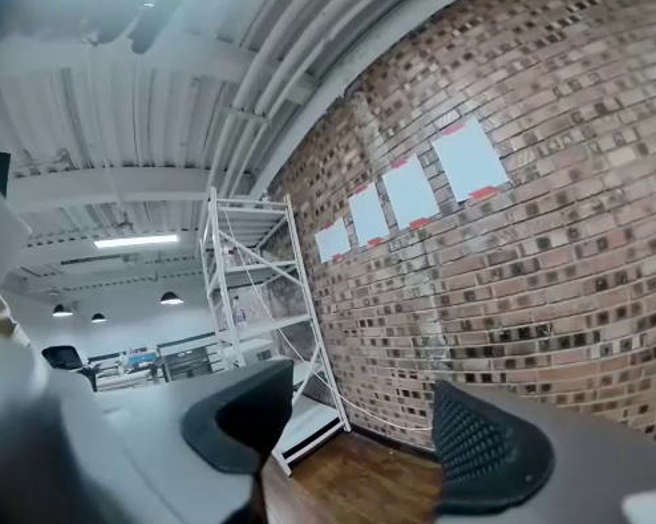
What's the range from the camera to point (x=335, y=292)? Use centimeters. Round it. 131 cm
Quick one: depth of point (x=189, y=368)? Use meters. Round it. 3.79 m
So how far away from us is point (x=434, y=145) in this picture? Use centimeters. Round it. 71 cm
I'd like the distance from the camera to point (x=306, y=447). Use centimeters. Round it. 111 cm
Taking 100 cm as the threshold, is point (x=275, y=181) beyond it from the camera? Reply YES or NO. YES
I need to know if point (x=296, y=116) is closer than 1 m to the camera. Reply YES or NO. NO
